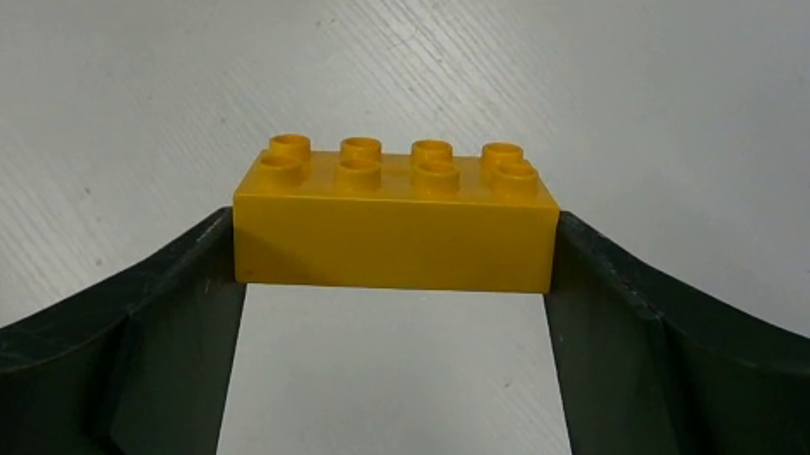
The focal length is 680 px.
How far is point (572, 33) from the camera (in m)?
0.34
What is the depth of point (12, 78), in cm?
34.0
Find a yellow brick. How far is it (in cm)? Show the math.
Location: (357, 217)
Edges: (233, 207), (556, 220)
Span in pixels = sqrt((556 - 233)**2 + (220 - 207)**2) = 323 px
True span ~ 6.2 cm
Distance = focal length * true span / span in pixels = 680 * 6.2 / 323 = 13.1 cm
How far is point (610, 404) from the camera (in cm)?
9.8
